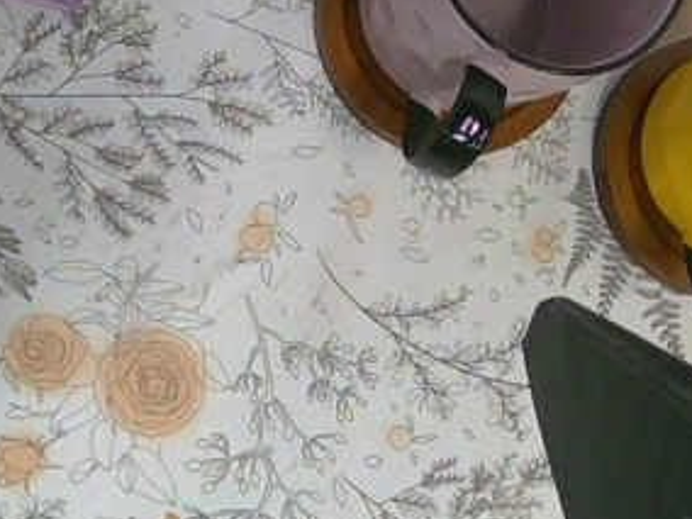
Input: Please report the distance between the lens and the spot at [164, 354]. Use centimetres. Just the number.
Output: 34.5
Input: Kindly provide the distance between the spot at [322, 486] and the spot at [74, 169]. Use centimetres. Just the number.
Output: 14.9
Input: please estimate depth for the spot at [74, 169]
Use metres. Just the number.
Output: 0.338
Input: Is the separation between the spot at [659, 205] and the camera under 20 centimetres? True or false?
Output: False
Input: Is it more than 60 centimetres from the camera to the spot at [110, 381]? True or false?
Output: False
